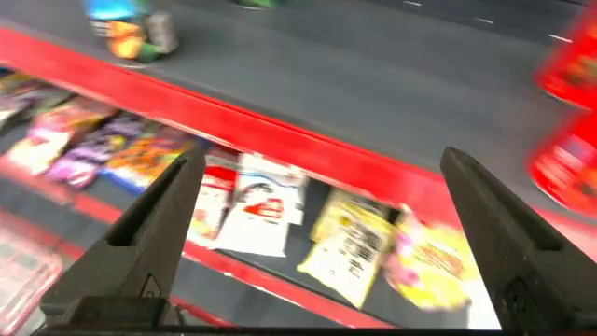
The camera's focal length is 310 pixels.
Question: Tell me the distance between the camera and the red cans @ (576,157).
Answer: Approximately 8.3 in

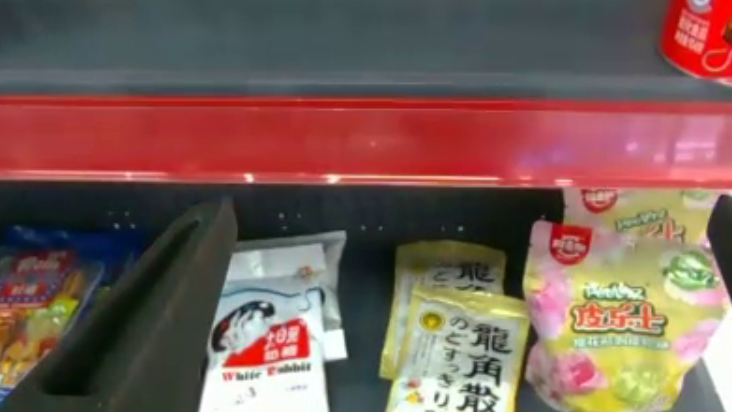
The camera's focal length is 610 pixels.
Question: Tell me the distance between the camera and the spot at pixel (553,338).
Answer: Approximately 21.8 in

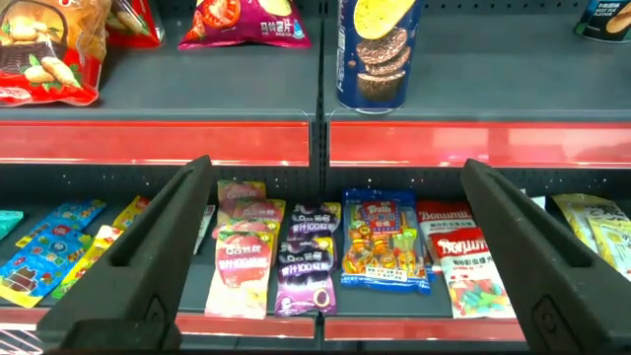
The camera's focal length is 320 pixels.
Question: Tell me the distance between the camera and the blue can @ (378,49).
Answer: Approximately 10.1 in

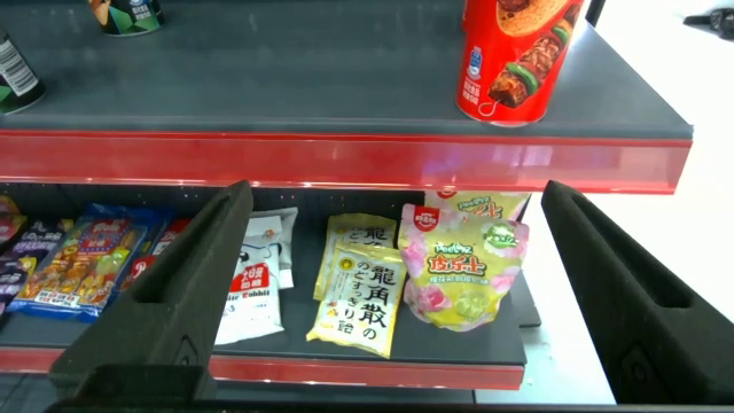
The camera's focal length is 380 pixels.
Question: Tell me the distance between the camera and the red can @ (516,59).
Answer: Approximately 9.1 in

